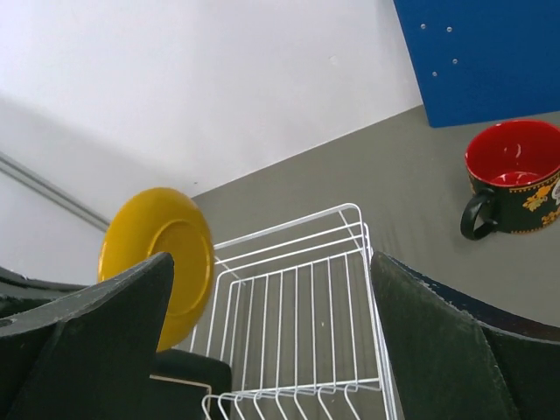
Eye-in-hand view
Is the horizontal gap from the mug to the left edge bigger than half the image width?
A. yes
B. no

A.

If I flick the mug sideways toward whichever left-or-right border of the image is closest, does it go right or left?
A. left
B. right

B.

